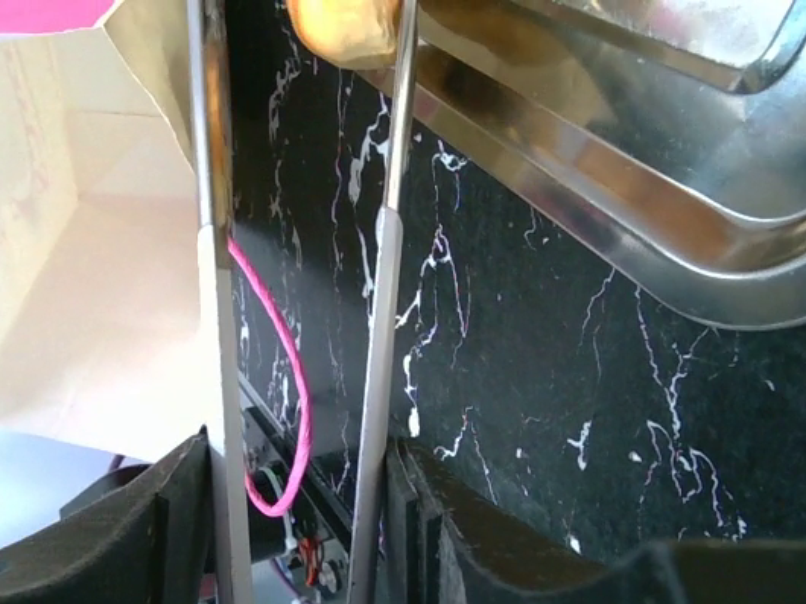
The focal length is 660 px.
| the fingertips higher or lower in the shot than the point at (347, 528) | Higher |
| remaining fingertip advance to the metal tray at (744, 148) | 1.4 inches |
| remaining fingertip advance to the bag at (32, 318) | 5.7 inches |
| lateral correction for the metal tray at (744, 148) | Right |
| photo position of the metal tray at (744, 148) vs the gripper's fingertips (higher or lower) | Higher |
